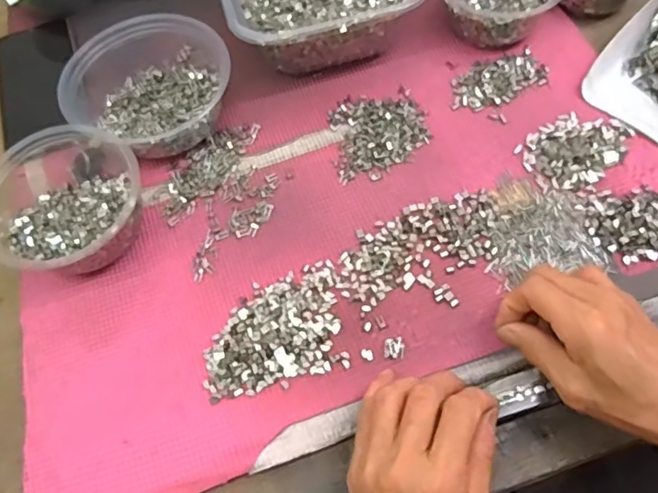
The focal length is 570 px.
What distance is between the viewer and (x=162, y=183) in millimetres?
479

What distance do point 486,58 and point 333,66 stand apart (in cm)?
14.1

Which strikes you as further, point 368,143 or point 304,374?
point 368,143

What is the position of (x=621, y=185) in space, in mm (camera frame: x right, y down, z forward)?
(230, -48, 437)

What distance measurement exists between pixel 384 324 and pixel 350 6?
11.02 inches

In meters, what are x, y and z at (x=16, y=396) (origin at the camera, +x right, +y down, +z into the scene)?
(-0.222, 0.106, 0.425)

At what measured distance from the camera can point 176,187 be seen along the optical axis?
0.470 metres

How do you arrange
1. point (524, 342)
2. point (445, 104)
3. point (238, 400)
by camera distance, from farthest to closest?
point (445, 104) > point (238, 400) > point (524, 342)

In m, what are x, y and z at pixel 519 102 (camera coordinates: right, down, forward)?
(0.166, -0.126, 0.480)

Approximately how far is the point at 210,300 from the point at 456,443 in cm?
20.6

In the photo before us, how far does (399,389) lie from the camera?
1.128ft

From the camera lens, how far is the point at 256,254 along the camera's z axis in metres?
0.441

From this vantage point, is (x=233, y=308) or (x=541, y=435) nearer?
(x=541, y=435)

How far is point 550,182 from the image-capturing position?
1.453 ft

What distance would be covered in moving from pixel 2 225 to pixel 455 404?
33.8 cm

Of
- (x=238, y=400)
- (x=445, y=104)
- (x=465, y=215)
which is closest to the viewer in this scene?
(x=238, y=400)

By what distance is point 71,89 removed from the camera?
0.447 m

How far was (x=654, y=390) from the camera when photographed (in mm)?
305

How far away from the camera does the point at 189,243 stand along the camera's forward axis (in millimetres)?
450

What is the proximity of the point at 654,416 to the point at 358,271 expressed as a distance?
20.5 cm

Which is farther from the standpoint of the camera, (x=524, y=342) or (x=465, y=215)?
(x=465, y=215)

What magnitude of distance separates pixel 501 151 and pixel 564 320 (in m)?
0.185

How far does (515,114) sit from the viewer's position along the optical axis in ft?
1.558
